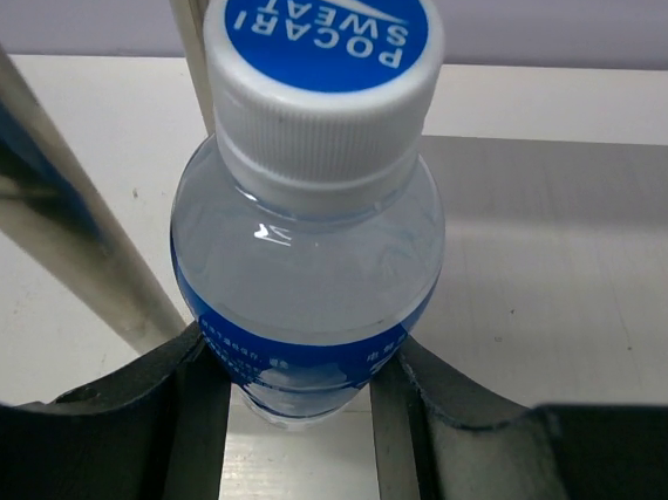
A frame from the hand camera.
<question>From the camera's point of view, is the spot at (504, 267) or the spot at (505, 114) farther away?</question>
<answer>the spot at (505, 114)</answer>
<question>Depth-wise, which is further back, the spot at (593, 320) or the spot at (101, 131)?</question>
<answer>the spot at (101, 131)</answer>
<question>What's the camera's distance to the spot at (168, 163)?</question>
<answer>15.8 in</answer>
<question>How far is the spot at (550, 107) from where the picture was taken?</question>
<answer>17.6 in</answer>
<question>distance from camera to the spot at (164, 72)?</question>
<answer>18.1 in</answer>
